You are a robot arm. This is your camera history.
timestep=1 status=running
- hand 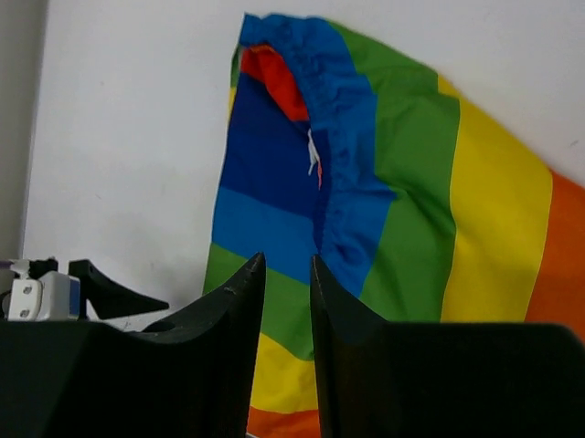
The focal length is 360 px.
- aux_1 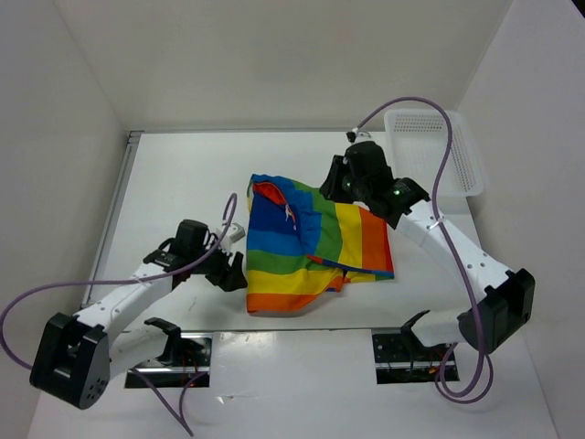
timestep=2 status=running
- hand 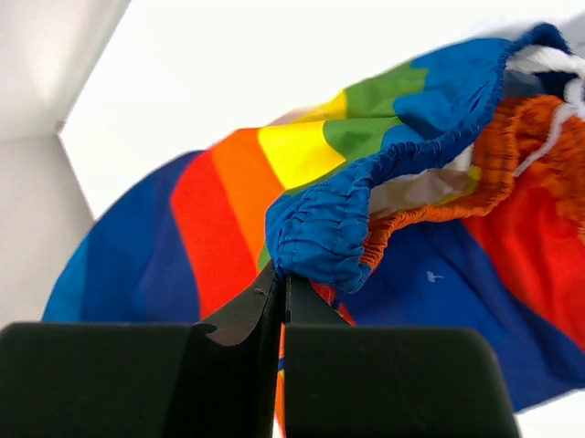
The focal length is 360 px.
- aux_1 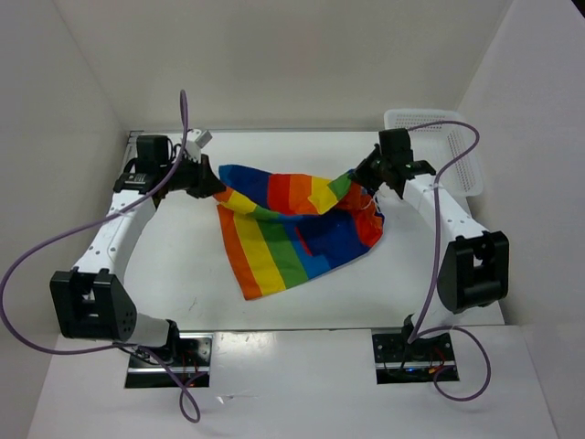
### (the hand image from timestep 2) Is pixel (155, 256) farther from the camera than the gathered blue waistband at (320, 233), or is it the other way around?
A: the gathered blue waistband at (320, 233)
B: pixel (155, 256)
B

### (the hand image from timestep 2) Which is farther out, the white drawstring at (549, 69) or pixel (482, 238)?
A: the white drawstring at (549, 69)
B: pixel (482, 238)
B

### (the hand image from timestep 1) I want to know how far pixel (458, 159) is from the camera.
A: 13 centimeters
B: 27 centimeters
B

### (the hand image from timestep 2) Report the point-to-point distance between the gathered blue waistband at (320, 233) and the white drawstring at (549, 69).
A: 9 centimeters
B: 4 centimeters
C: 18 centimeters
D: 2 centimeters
C

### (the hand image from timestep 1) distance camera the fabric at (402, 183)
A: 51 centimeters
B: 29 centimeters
B

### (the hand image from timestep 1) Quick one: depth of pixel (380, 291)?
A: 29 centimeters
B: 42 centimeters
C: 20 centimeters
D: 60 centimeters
A

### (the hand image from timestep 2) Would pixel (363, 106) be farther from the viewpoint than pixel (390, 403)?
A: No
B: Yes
B

